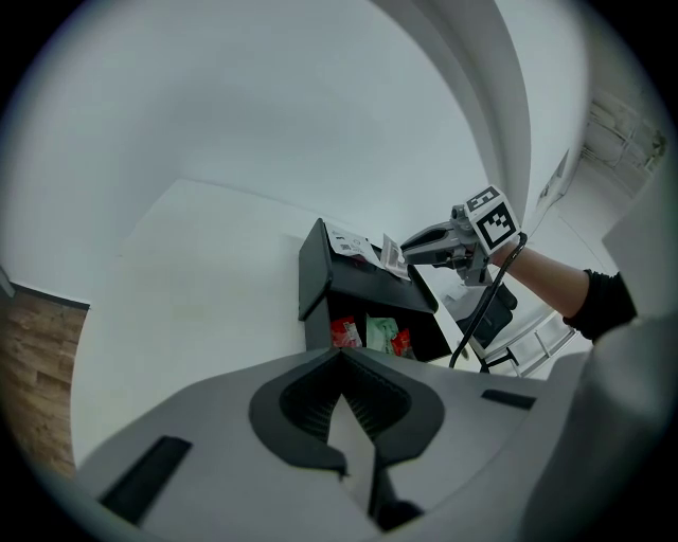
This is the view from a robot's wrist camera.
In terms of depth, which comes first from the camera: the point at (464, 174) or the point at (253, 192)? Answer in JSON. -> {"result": "point at (253, 192)"}
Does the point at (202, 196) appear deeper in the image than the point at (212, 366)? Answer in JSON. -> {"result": true}
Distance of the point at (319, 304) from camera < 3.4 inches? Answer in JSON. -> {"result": false}
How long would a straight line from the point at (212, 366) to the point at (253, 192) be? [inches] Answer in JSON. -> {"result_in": 15.3}
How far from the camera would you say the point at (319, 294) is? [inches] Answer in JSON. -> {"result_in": 7.0}
